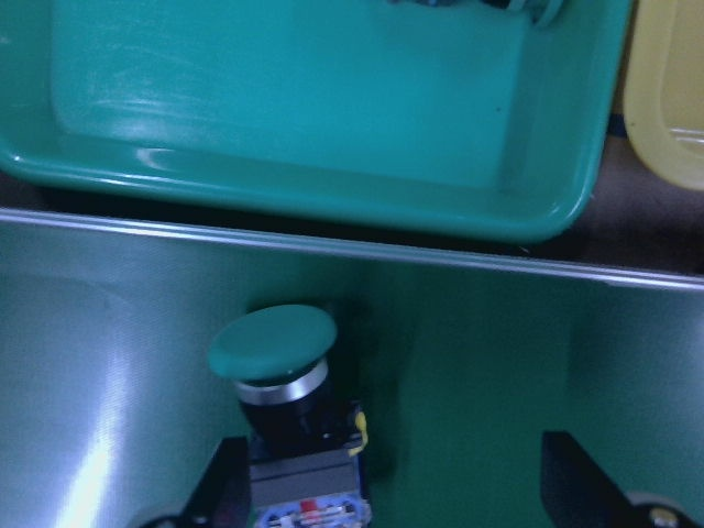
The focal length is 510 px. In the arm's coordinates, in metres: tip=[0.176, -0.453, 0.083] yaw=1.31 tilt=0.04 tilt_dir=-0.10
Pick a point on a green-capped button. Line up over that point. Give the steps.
Green-capped button: at (275, 341)
Where the gripper would land: (387, 419)
Error right in the picture: about -0.035 m
Error up in the picture: about 0.036 m
Picture right, in the arm's axes = (cos(yaw), sin(yaw)) = (cos(1.31), sin(1.31)) = (0.258, 0.966)
Picture up, in the arm's axes = (-sin(yaw), cos(yaw)) = (-0.966, 0.258)
Move = error right * picture right + error up * picture up = -0.035 * (0.258, 0.966) + 0.036 * (-0.966, 0.258) = (-0.044, -0.025) m
Goal = tip + move = (0.176, -0.453) + (-0.044, -0.025) = (0.132, -0.478) m
Length of the move = sqrt((-0.044)^2 + (-0.025)^2) = 0.051 m
Lined up to begin with (within 0.02 m)? 0.051 >= 0.02, so no
